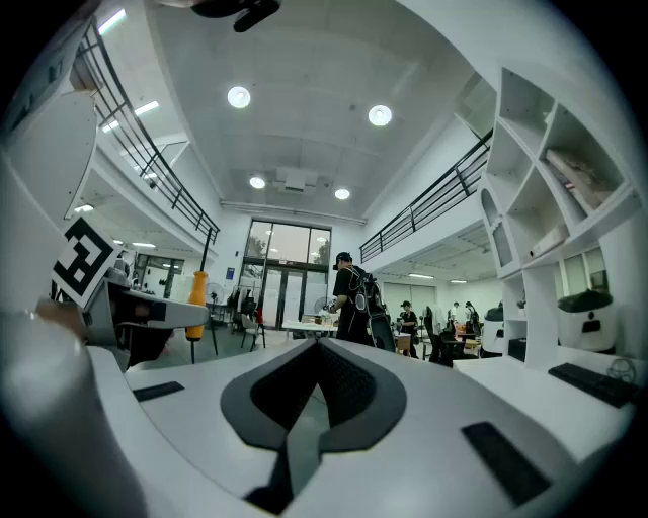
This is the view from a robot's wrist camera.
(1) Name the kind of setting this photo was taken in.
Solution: A large indoor workspace
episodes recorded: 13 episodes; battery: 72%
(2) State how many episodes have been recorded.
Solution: 13 episodes have been recorded.
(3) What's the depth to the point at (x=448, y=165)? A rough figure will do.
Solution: 2.4 m
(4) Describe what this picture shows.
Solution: A fisheye view past a dark gripper shows a bright, high-ceilinged room with white desks and shelves, an orange-handled tool on the left, and several people in the background.
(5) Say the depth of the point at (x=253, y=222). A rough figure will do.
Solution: 6.0 m
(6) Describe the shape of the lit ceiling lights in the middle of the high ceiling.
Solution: They are round.
